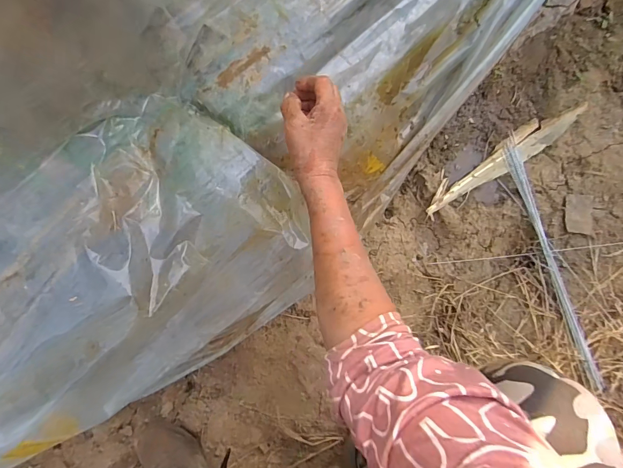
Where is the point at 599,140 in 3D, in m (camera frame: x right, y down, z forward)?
(0.546, -0.177, 0.693)

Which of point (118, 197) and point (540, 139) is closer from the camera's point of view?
point (118, 197)

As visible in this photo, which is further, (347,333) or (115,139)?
(115,139)

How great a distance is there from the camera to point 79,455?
59.3 centimetres

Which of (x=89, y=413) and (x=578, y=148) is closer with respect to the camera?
(x=89, y=413)

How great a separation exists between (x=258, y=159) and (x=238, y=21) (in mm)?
173

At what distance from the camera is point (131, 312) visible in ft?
1.441

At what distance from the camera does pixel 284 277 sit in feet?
1.615

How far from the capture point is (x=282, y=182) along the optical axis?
49.0 cm

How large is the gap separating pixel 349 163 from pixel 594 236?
0.489 meters

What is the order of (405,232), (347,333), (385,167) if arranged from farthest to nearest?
(405,232)
(385,167)
(347,333)

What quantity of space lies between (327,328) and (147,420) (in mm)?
447

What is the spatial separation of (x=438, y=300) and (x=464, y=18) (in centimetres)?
46.6

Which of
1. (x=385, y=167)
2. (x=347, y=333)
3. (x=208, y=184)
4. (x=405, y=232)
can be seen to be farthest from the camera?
(x=405, y=232)

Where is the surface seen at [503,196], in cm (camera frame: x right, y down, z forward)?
(35.8, -7.0, 68.0)

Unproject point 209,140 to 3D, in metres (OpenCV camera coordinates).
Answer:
(-0.131, -0.121, 0.471)

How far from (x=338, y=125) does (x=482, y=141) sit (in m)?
0.411

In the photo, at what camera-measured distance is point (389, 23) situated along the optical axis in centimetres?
52.2

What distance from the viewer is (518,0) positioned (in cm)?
58.9

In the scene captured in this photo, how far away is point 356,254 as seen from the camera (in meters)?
0.364

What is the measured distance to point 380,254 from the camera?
0.646m

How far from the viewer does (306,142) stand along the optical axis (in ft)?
1.244

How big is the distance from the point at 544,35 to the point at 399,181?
0.426 metres
